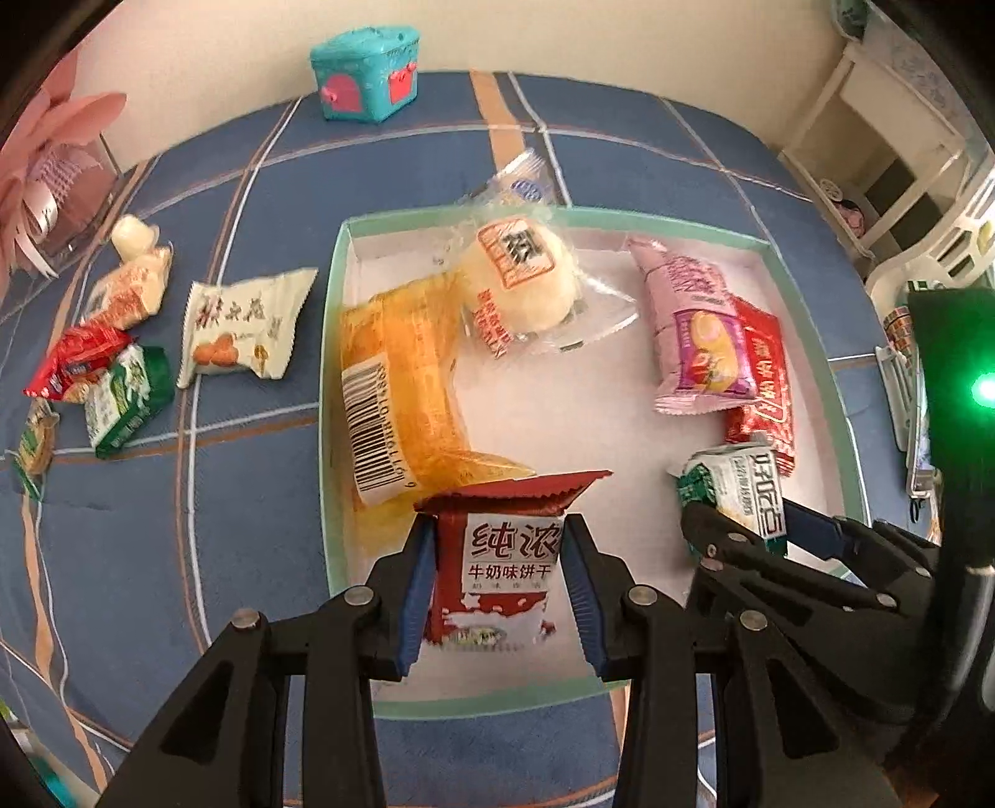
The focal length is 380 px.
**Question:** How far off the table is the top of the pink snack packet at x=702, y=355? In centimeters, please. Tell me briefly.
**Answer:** It reaches 3.9 centimeters.

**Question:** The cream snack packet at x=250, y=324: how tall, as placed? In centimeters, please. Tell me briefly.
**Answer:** Its top is 1.7 centimeters up.

